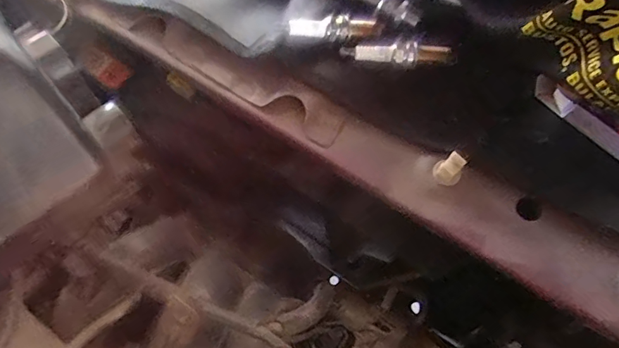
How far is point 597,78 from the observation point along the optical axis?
246 mm

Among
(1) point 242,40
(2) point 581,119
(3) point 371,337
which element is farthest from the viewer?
(3) point 371,337

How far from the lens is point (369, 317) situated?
1.324ft

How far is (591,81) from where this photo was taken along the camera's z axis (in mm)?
252

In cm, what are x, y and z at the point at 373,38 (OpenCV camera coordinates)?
(4.5, -9.5, 32.7)

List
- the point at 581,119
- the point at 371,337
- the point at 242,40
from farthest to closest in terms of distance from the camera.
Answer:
the point at 371,337 > the point at 242,40 > the point at 581,119

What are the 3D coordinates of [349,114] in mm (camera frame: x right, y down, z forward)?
(27, -41, 318)

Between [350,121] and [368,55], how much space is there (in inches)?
1.96

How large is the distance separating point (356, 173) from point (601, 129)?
0.519ft

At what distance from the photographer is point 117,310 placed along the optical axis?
0.303 metres

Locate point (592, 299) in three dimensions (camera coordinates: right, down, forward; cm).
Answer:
(16.5, 7.3, 27.1)

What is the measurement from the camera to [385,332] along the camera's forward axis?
15.64 inches

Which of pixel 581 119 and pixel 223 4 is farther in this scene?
pixel 223 4

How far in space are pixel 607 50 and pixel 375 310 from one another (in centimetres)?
26.8

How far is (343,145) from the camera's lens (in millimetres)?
312

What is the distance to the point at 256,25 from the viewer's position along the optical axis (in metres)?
0.342

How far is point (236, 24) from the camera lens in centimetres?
33.6

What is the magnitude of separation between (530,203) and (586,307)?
67 mm

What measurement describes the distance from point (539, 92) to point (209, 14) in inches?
9.41

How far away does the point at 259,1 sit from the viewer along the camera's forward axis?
0.356m

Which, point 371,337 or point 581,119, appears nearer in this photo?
point 581,119

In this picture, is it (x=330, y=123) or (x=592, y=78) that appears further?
(x=330, y=123)
